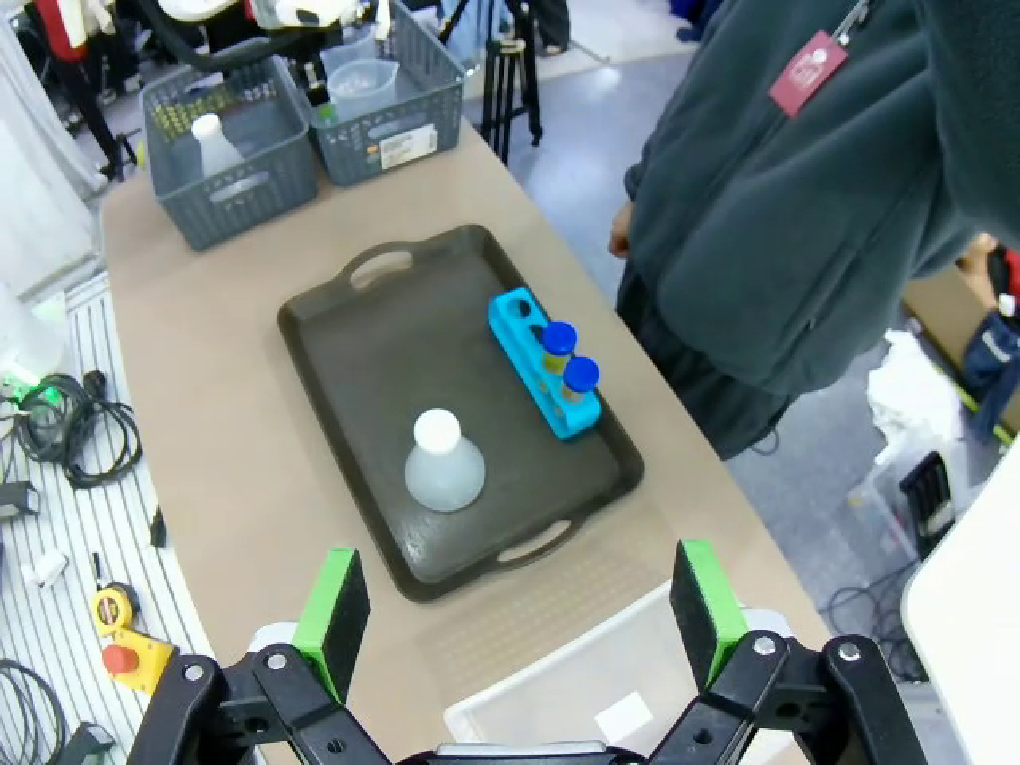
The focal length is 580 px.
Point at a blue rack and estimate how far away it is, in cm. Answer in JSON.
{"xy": [518, 322], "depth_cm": 62.5}
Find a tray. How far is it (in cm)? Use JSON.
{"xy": [391, 341], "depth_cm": 67.2}
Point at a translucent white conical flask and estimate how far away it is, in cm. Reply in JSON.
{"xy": [443, 469], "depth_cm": 52.3}
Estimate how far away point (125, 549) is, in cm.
67.7
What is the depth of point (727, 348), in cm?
61.2
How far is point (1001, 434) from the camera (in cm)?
166.2
